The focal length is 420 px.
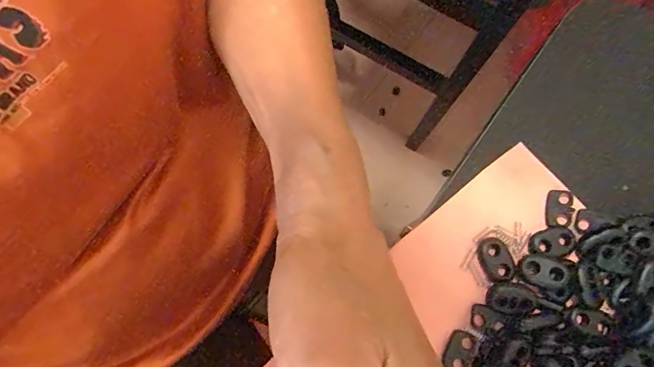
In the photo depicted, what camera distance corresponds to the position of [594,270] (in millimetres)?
196

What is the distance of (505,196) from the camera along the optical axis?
21.1 centimetres

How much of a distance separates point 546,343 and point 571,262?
0.040 metres

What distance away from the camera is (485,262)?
204 mm

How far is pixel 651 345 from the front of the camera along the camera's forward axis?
0.181 m

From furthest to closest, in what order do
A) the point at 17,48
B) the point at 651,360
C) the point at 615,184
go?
1. the point at 615,184
2. the point at 651,360
3. the point at 17,48

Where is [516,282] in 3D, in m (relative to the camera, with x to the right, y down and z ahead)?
(0.089, 0.047, 0.199)

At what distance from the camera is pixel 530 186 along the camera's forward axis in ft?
0.688

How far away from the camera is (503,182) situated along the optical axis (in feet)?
0.697

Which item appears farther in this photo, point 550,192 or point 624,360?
point 550,192

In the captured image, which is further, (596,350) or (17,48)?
(596,350)

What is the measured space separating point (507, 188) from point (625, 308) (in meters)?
0.072

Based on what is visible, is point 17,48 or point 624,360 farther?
point 624,360

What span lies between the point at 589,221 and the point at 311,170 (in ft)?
0.474

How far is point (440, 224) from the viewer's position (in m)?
0.210

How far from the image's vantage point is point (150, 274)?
0.964 ft

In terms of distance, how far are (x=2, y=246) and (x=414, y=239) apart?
244mm

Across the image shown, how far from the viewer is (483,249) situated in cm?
20.6

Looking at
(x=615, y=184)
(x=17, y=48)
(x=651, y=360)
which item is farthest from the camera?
(x=615, y=184)

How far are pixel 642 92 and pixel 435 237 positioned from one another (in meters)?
0.116

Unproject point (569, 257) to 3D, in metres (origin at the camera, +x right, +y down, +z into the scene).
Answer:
(0.114, 0.035, 0.200)

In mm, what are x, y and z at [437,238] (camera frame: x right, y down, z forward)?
(54, 27, 208)
